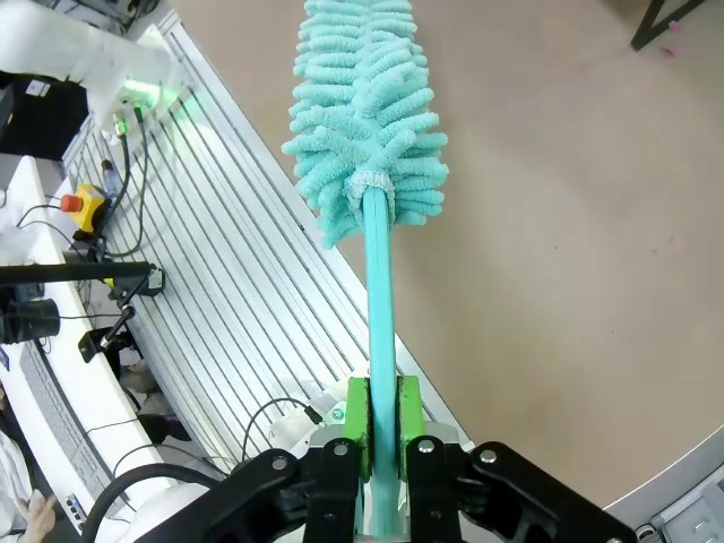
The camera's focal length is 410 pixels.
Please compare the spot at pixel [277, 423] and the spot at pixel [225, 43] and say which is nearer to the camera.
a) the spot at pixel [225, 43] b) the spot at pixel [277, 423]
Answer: a
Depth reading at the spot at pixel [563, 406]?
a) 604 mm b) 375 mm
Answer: b
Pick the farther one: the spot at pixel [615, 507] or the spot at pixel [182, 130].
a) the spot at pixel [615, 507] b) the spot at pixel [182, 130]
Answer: b
